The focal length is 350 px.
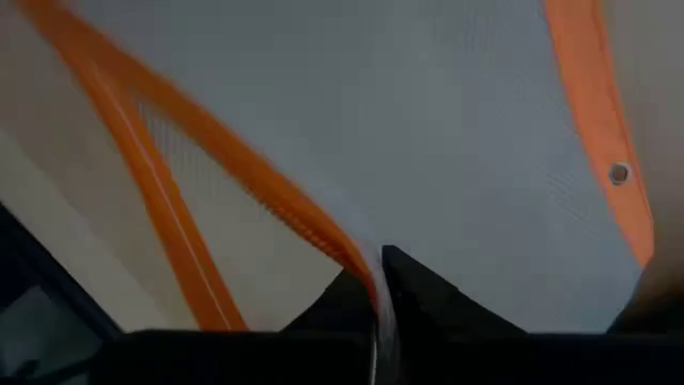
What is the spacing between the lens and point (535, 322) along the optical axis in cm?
22.1

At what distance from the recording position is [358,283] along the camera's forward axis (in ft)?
0.25

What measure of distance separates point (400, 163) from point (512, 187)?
0.213 ft

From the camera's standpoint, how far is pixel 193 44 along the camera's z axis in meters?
0.17

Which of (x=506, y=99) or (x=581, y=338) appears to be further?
(x=506, y=99)

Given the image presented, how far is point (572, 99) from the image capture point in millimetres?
179

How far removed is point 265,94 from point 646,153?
0.21 m

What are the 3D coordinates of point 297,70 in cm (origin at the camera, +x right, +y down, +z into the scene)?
(-2.3, -6.1, 17.1)

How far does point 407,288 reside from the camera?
0.07m

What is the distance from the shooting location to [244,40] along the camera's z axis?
0.545 feet

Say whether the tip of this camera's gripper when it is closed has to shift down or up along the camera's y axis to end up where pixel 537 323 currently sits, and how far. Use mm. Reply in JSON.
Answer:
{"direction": "down", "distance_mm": 64}

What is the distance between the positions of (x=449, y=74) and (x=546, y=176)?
80 mm

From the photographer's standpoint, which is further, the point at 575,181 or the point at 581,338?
the point at 575,181

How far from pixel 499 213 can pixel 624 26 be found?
0.11 meters

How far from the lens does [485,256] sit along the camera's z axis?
0.672 ft

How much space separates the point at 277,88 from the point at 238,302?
0.13 metres

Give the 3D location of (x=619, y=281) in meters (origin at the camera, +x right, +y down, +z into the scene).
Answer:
(0.173, 0.055, 0.217)

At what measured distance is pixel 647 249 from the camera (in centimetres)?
21.1

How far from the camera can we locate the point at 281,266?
20.4 centimetres

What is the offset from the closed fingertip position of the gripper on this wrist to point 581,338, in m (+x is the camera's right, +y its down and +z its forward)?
(0.014, -0.004, -0.074)

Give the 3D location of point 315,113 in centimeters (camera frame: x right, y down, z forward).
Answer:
(-1.4, -4.1, 17.7)

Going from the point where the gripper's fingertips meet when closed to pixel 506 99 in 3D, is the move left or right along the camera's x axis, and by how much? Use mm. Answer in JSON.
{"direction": "right", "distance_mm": 72}

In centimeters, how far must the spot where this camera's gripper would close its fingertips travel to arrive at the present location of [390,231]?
9.0

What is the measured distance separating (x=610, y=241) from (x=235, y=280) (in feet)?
0.74
